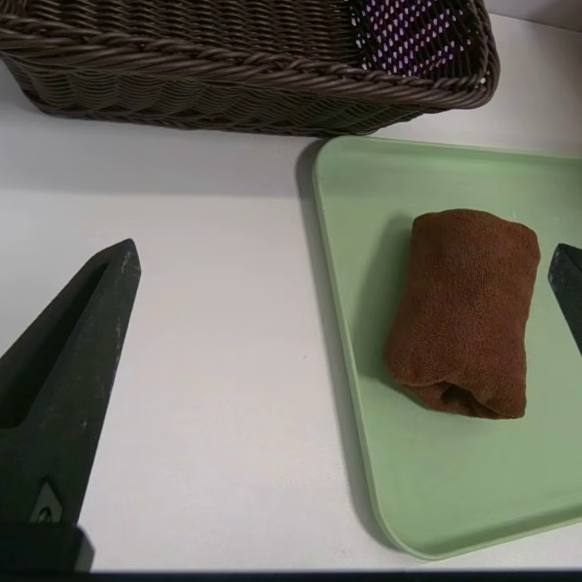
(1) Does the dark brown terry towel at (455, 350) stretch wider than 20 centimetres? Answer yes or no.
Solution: no
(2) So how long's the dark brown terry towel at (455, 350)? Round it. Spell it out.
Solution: twelve centimetres
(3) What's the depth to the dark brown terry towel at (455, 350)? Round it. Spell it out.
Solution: thirty centimetres
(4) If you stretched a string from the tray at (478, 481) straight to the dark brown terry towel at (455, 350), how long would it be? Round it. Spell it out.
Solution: nine centimetres
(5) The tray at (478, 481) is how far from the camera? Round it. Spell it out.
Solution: thirty-three centimetres
